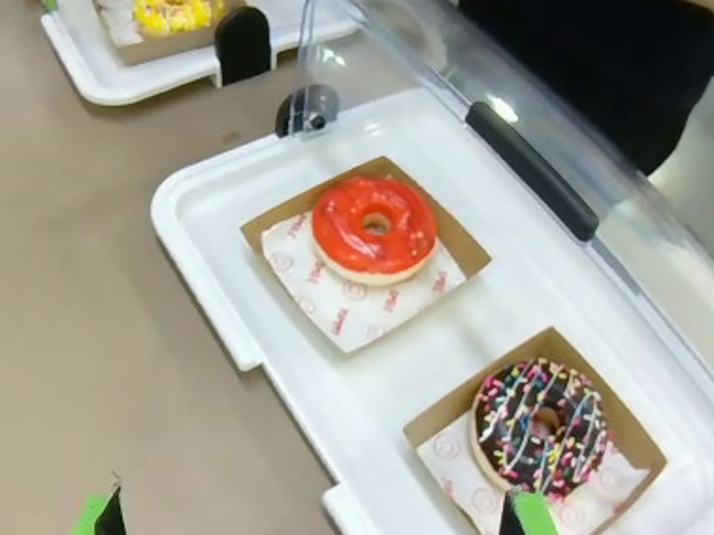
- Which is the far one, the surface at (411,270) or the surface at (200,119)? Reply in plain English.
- It's the surface at (200,119).
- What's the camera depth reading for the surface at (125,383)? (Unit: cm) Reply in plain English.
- 44.6 centimeters from the camera.
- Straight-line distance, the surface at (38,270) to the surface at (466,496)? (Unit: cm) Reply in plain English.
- Best guess: 35.8 centimeters.
